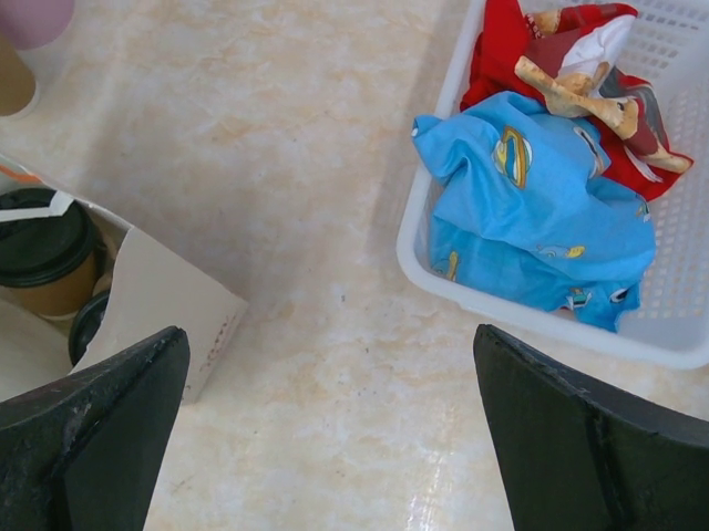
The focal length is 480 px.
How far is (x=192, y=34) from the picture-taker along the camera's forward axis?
54.7 centimetres

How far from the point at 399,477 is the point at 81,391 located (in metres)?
0.407

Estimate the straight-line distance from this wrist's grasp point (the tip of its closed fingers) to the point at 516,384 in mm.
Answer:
57

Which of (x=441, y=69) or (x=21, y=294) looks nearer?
(x=21, y=294)

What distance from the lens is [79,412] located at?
0.276 feet

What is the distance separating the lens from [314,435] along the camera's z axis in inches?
17.81

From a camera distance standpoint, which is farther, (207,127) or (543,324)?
(207,127)

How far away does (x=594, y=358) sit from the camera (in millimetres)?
471

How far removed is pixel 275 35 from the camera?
547 millimetres

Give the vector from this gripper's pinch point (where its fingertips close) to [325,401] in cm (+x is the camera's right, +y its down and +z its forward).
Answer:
(-2.1, 10.9, 31.1)

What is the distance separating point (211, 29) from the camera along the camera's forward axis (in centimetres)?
54.8

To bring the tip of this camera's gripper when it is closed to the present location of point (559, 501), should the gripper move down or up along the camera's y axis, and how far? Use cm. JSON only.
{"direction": "down", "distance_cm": 2.5}

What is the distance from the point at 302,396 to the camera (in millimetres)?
460

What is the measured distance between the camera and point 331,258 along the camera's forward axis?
0.491m

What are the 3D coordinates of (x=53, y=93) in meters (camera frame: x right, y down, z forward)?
(-0.339, -0.194, 0.528)

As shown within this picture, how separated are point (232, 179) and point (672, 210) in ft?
1.437

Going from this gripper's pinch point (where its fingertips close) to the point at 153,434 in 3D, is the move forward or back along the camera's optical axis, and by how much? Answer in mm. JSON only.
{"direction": "back", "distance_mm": 30}

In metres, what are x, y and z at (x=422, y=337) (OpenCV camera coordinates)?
(0.067, 0.072, 0.474)

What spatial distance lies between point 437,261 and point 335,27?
31.0 cm

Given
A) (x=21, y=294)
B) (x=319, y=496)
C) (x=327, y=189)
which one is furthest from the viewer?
(x=327, y=189)

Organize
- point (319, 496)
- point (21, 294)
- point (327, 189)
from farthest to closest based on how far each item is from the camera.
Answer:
point (327, 189)
point (319, 496)
point (21, 294)

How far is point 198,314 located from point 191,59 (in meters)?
0.341

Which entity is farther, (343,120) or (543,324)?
(343,120)

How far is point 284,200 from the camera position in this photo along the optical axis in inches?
19.83

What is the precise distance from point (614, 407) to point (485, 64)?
39.7cm

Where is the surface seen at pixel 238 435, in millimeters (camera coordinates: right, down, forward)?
(-110, 162, 451)

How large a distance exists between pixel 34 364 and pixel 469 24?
0.451 m
